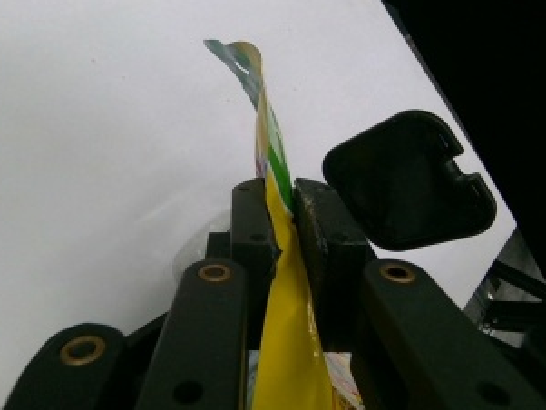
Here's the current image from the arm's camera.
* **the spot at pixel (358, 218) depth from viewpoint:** 236 millimeters
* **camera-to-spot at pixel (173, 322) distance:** 61 millimeters
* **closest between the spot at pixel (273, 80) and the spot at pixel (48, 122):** The spot at pixel (48, 122)
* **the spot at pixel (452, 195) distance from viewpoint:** 197 millimeters
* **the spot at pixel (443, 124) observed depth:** 184 millimeters
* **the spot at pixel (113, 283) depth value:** 246 millimeters
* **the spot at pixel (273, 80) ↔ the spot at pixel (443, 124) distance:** 186 millimeters
